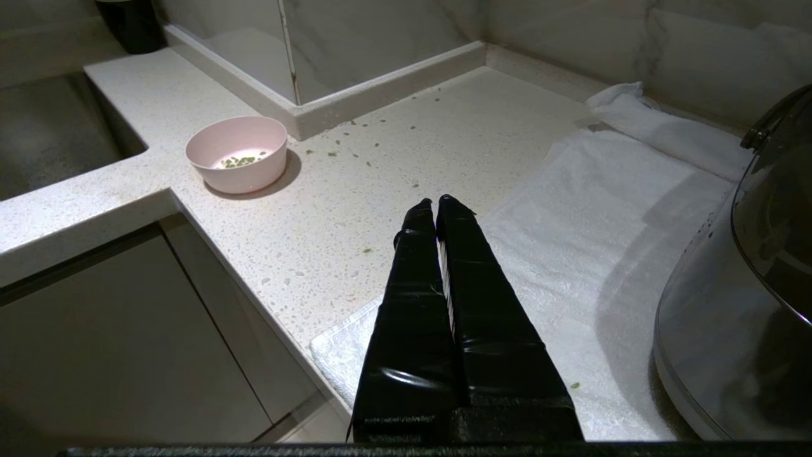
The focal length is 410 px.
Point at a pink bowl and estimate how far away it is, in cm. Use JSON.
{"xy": [252, 134], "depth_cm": 55.6}
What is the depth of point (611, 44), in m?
0.62
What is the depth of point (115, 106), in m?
0.66
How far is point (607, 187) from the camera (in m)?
0.49
